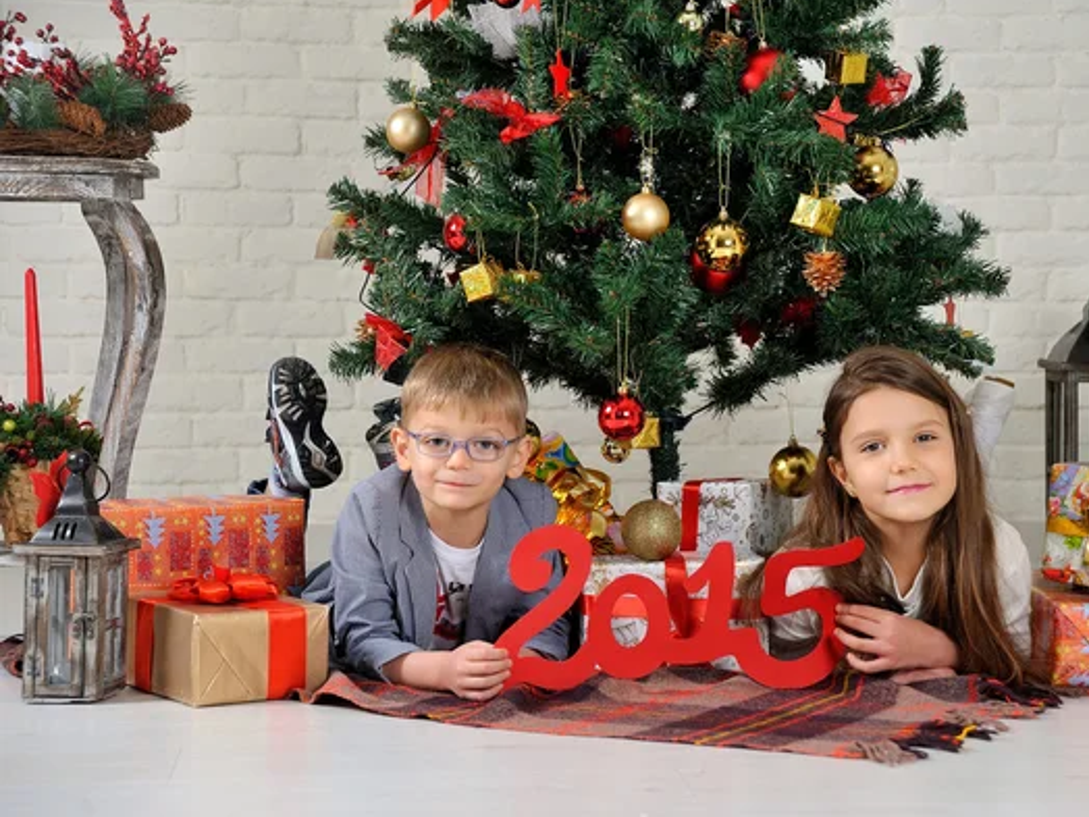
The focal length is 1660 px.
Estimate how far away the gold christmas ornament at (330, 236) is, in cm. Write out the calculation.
Endpoints: (340, 212), (322, 260)
Actual size ≈ 8.5 cm
Apparent size = √((340 − 322)² + (260 − 212)²) = 51 px
Depth = focal length × actual size / apparent size = 1660 × 8.5 / 51 = 276.7 cm
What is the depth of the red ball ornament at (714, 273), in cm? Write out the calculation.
Endpoints: (689, 257), (737, 275)
Actual size ≈ 7.4 cm
Apparent size = √((737 − 689)² + (275 − 257)²) = 51 px
Depth = focal length × actual size / apparent size = 1660 × 7.4 / 51 = 240.9 cm
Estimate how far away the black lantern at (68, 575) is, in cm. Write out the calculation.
Endpoints: (76, 450), (76, 702)
Actual size ≈ 31.5 cm
Apparent size = 702 − 450 = 252 px
Depth = focal length × actual size / apparent size = 1660 × 31.5 / 252 = 207.5 cm
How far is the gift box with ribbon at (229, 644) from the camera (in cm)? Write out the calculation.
Endpoints: (127, 651), (329, 652)
Actual size ≈ 25.9 cm
Apparent size = √((329 − 127)² + (652 − 651)²) = 202 px
Depth = focal length × actual size / apparent size = 1660 × 25.9 / 202 = 212.8 cm
